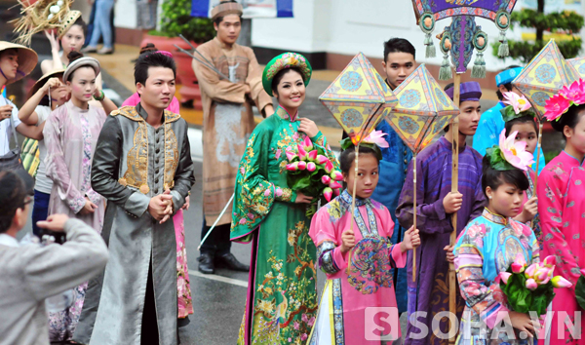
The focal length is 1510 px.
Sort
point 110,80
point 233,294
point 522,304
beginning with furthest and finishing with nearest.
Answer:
point 110,80
point 233,294
point 522,304

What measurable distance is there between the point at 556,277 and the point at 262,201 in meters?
2.49

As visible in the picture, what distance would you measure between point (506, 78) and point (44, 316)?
6209 millimetres

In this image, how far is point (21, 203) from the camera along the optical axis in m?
5.94

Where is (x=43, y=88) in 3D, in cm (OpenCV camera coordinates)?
(-187, -63, 1133)

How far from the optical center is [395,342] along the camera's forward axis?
8953 mm

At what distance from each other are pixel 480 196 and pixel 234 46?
18.1ft

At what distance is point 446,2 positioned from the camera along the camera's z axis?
28.3 feet

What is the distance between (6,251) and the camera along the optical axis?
5773 millimetres

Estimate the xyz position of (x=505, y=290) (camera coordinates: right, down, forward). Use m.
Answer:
(1.02, 0.57, 7.23)

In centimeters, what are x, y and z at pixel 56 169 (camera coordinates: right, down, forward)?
(-167, -2, 1067)

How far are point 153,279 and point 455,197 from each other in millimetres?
2022

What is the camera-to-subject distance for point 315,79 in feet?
98.2

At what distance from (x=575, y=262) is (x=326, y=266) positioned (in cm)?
143

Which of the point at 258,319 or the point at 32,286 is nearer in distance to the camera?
the point at 32,286

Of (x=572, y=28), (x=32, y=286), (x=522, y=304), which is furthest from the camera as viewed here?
(x=572, y=28)

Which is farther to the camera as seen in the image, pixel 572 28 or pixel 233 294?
pixel 572 28

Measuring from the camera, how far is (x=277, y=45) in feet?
104

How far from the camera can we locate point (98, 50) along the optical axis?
3834 cm

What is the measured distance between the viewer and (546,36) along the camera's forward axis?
936 inches

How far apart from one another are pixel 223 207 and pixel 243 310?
2.22m

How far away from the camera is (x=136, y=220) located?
921 centimetres

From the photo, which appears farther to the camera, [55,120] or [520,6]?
[520,6]
